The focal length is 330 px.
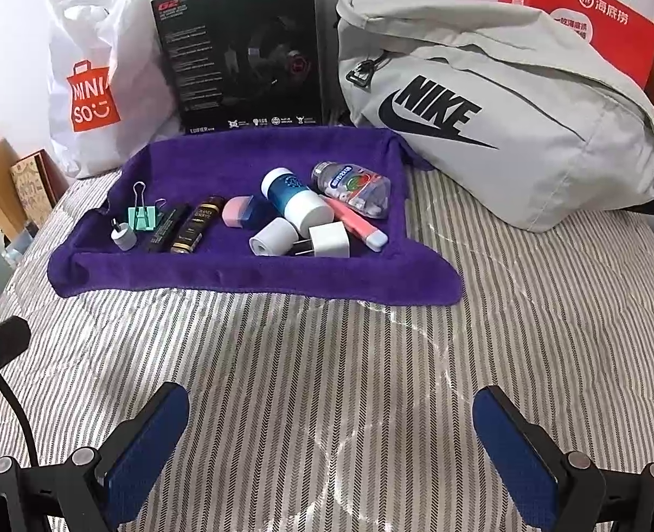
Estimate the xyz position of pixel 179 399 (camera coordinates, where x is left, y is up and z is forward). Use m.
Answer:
(0.050, -0.044, 0.098)

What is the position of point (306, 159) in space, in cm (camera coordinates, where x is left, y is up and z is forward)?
(2.4, 12.4, 37.6)

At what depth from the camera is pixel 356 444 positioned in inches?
7.45

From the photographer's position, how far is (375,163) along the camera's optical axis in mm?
355

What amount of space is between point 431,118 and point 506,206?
0.11m

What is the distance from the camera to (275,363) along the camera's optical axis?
0.752 ft

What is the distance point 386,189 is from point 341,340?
5.34 inches

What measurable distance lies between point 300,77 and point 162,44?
198mm

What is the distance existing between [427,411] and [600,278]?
234mm

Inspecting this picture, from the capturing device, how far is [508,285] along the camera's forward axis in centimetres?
25.7

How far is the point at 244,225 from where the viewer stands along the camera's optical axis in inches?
12.07

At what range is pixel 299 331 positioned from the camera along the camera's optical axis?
24.5 centimetres

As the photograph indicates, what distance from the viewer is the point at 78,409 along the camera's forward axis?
20.6 centimetres

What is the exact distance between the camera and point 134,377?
0.23m

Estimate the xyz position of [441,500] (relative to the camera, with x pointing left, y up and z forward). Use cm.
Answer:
(-7.0, -14.2, 15.9)

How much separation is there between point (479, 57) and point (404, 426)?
330 millimetres

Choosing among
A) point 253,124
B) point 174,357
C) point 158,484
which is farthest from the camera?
point 253,124

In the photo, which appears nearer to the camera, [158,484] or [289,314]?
[158,484]

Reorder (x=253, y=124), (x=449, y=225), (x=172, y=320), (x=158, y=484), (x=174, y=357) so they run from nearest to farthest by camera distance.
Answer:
(x=158, y=484) → (x=174, y=357) → (x=172, y=320) → (x=449, y=225) → (x=253, y=124)

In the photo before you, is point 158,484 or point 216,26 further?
point 216,26

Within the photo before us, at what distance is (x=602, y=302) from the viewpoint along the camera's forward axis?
0.776 ft

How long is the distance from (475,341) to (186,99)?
464mm
